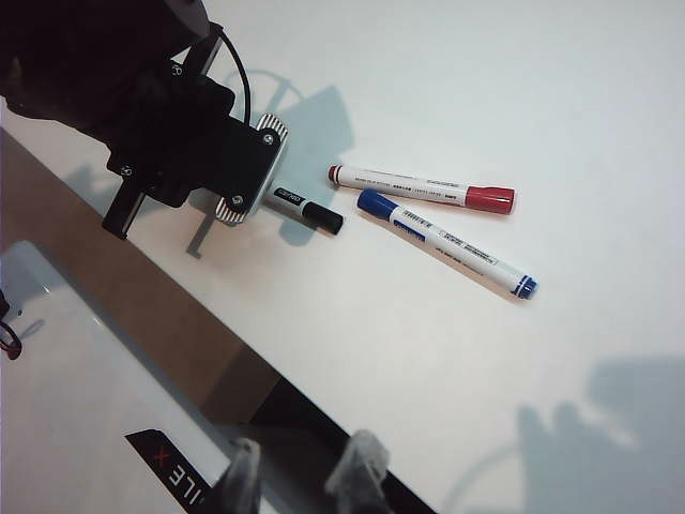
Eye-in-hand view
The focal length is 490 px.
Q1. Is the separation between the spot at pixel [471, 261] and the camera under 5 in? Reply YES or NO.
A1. NO

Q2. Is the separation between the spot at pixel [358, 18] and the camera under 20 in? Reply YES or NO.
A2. YES

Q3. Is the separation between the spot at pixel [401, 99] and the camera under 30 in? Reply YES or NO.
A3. YES

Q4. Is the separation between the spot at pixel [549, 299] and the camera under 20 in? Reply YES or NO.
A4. YES

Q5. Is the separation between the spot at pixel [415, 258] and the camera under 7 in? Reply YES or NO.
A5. NO

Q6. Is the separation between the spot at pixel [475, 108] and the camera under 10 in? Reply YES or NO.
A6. NO

